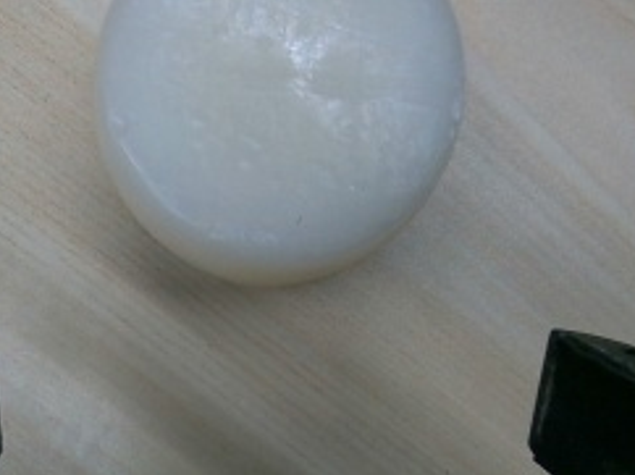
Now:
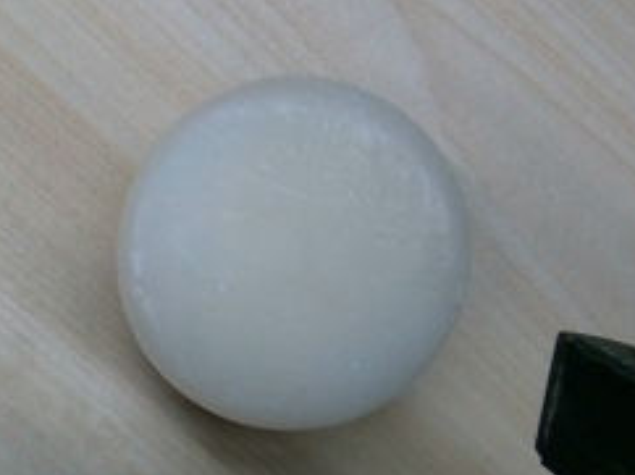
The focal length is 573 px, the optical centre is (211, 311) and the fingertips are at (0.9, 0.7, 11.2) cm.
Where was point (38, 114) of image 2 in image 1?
out of view
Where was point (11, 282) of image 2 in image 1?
out of view
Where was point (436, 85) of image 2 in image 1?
out of view
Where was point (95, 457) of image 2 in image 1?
[87, 356]
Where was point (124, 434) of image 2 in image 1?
[116, 329]
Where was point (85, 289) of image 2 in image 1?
[65, 179]
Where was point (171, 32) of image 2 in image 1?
out of view
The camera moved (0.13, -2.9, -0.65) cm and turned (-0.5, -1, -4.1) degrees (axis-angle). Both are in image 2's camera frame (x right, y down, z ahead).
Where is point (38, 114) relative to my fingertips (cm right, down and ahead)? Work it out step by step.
Match in image 1: out of view, so can't triangulate
Estimated depth ≈ 13.6 cm
Right of the camera = (x − centre x) × depth ÷ focal length = (38 − 211) × 13.6 ÷ 573 = -4.1 cm
Down from the camera = (y − centre y) × depth ÷ focal length = (114 − 311) × 13.6 ÷ 573 = -4.7 cm
From the fingertips = (right, down, depth) − fingertips = (-4.1, -4.7, 13.6) − (0.9, 0.7, 11.2) = (-5.0, -5.4, 2.4) cm
Would closing now pinch that exact spot? no
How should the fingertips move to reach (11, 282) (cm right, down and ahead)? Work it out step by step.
Match in image 1: out of view, so can't triangulate
Estimated depth ≈ 13.9 cm
Right of the camera = (x − centre x) × depth ÷ focal length = (11 − 211) × 13.9 ÷ 573 = -4.9 cm
Down from the camera = (y − centre y) × depth ÷ focal length = (282 − 311) × 13.9 ÷ 573 = -0.7 cm
From the fingertips = (right, down, depth) − fingertips = (-4.9, -0.7, 13.9) − (0.9, 0.7, 11.2) = (-5.8, -1.4, 2.7) cm
Would closing now pinch that exact spot? no
